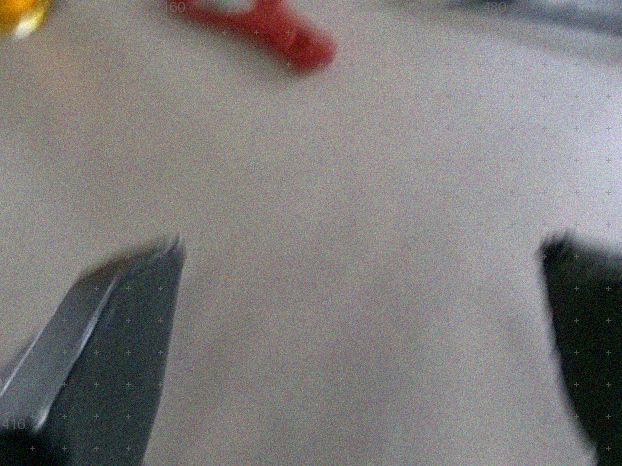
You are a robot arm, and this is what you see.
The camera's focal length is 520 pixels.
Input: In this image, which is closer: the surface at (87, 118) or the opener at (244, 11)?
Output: Checking the surface at (87, 118) against the opener at (244, 11), the one with less depth is the surface at (87, 118).
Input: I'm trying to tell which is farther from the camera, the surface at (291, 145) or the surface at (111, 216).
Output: Between the surface at (291, 145) and the surface at (111, 216), the object deeper in the scene is the surface at (291, 145).
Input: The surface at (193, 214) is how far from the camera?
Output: The estimated depth of the surface at (193, 214) from the camera is 14.0 cm.
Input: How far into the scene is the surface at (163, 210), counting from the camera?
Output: The picture puts the surface at (163, 210) at a depth of 14.1 cm.
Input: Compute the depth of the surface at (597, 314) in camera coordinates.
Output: From the look of it, the surface at (597, 314) is 8.0 cm from the camera.
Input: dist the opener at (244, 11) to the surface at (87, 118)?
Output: The segment joining the opener at (244, 11) and the surface at (87, 118) has a length of 7.9 cm.
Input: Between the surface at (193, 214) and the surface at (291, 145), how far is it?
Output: A string stretched from the surface at (291, 145) to the surface at (193, 214) would measure 3.9 cm.
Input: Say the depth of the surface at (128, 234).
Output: The surface at (128, 234) sits 13.4 cm from the camera.
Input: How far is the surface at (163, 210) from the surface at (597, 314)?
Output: From the surface at (163, 210) to the surface at (597, 314) it is 10.6 cm.
